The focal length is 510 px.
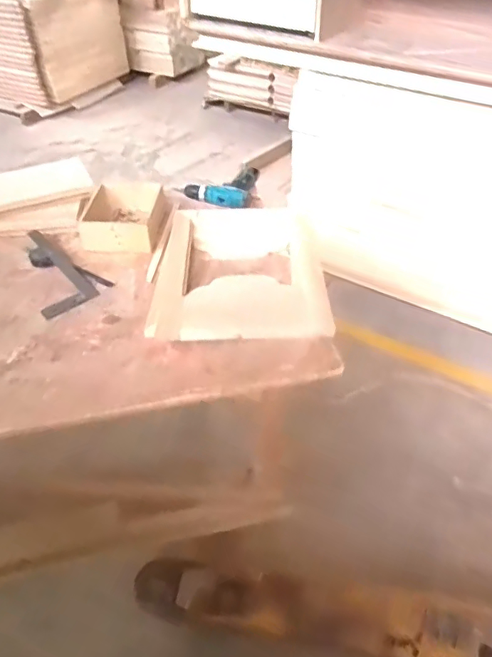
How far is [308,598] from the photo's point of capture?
1.272 m

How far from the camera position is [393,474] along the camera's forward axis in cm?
175.3

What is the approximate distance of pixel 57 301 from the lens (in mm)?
1153

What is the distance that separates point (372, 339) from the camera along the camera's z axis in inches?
80.76

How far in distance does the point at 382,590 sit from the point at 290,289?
2.470 ft

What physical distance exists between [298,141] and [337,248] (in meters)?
0.490

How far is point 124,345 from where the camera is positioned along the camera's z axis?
1.048 meters

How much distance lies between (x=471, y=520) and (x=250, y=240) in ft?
3.786

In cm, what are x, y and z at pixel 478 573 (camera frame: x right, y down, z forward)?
(70.1, 73.9, 155.6)

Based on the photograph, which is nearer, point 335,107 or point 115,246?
point 115,246

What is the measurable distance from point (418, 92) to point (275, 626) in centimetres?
178.0

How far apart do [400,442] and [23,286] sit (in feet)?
4.330

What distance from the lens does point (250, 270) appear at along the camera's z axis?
1238mm

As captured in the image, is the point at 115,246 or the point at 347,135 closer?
the point at 115,246

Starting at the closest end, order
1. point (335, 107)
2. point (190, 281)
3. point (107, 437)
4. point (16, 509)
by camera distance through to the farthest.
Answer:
point (190, 281) < point (16, 509) < point (107, 437) < point (335, 107)

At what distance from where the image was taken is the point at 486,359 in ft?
6.665

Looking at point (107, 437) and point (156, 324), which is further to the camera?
point (107, 437)

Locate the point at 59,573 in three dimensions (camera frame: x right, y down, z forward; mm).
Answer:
(-491, 643, 1379)

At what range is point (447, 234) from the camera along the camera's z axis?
205.1cm

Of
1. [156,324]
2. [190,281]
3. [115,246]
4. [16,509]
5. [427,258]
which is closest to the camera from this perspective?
[156,324]

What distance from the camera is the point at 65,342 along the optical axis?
3.478 ft

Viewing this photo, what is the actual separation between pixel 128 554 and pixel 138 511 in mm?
108

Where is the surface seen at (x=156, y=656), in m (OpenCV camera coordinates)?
(-0.220, 0.812, 1.300)
